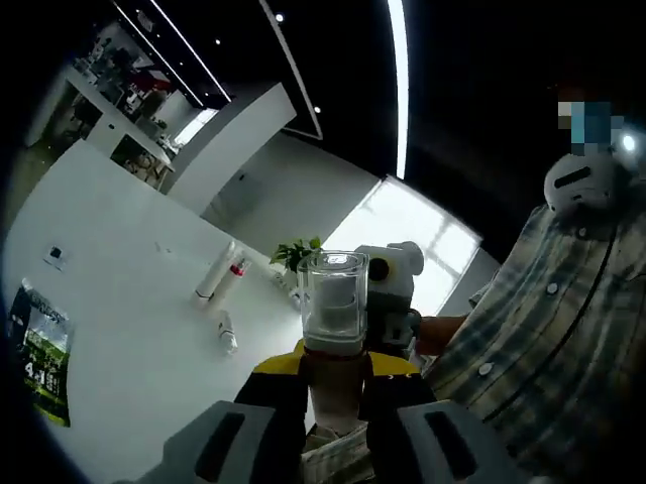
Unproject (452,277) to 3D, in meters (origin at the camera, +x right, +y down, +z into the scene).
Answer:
(1.582, 0.292, 2.481)

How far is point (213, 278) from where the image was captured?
0.42 metres

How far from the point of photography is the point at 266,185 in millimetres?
3220

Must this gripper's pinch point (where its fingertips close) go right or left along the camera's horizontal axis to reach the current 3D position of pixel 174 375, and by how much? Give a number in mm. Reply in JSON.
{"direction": "left", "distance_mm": 227}

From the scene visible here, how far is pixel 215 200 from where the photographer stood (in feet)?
10.85

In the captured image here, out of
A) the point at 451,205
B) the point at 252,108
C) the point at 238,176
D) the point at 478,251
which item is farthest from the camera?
the point at 238,176

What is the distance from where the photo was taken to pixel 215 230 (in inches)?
46.48

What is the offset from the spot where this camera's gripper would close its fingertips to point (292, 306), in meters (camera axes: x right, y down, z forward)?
(-0.206, 0.213, 0.954)

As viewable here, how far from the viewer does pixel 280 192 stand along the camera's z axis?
314.7 centimetres

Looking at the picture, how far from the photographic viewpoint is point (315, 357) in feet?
0.29

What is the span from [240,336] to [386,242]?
2502 mm

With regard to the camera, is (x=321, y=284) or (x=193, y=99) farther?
(x=193, y=99)

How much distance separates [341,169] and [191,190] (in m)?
2.21

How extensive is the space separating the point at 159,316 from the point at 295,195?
118.32 inches

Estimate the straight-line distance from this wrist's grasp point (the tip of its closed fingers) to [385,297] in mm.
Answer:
94

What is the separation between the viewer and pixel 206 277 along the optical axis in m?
0.41

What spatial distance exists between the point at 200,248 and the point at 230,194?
119.48 inches

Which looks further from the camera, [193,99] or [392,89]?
[193,99]

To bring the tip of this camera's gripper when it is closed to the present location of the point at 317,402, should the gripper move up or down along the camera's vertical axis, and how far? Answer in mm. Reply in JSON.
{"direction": "down", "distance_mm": 30}

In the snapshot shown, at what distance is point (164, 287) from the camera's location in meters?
0.36

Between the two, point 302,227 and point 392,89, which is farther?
point 302,227

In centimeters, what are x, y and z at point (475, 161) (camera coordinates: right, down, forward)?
(161.9, -105.8, 183.5)

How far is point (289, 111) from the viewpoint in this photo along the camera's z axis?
8.492ft

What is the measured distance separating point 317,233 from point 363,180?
41.51 inches

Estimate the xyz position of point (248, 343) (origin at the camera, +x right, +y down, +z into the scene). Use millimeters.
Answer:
(-205, 215, 464)

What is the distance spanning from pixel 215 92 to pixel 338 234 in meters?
5.04

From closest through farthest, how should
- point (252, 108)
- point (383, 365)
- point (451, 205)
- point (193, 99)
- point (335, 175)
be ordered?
1. point (383, 365)
2. point (252, 108)
3. point (451, 205)
4. point (335, 175)
5. point (193, 99)
